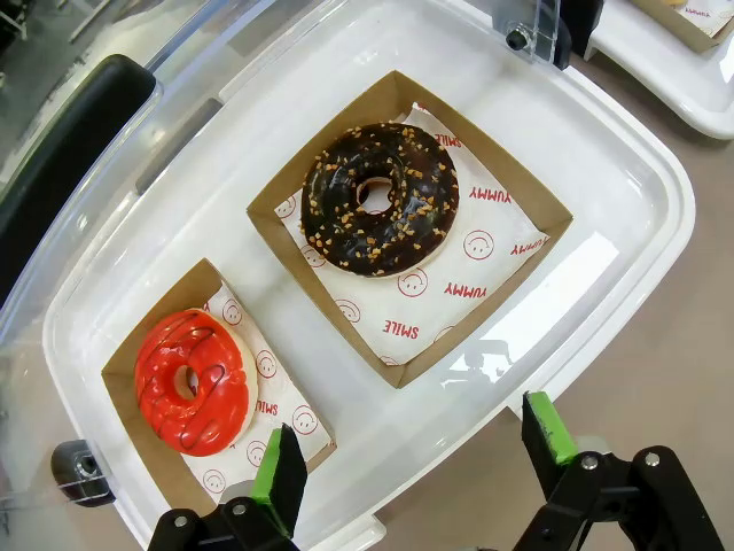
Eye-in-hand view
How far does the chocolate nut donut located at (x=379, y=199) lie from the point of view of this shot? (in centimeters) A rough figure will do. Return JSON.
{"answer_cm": 25}
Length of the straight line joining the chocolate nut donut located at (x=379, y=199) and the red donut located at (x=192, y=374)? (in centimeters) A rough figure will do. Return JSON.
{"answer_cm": 17}
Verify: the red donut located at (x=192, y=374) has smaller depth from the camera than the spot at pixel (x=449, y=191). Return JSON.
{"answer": false}
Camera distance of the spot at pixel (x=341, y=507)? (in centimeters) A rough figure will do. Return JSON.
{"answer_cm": 23}
